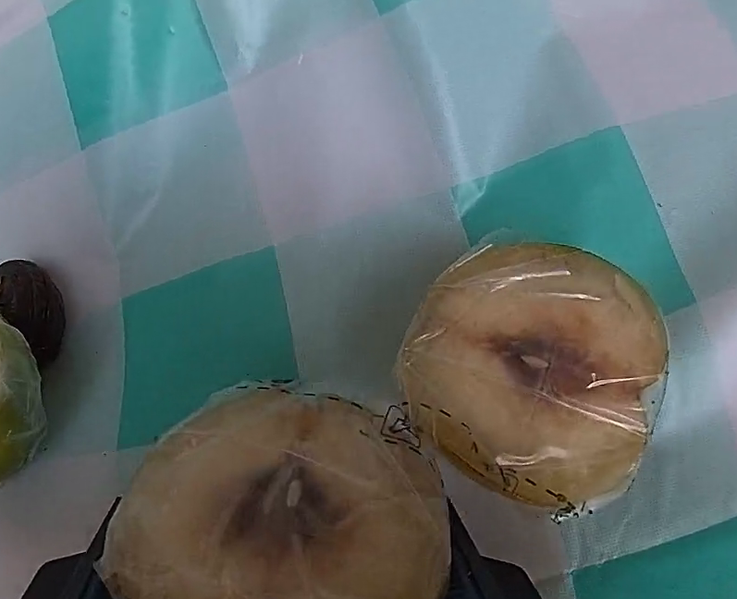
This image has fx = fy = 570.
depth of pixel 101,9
The camera is 16.6 centimetres from pixel 101,9.
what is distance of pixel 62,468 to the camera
Somewhere near 14.5 centimetres.
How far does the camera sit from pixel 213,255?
Roughly 17.8 centimetres.
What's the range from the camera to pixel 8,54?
That's 16.6 centimetres.
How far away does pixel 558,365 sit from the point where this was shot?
Looks like 12.0 centimetres.
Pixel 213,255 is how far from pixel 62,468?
roughly 8.2 centimetres
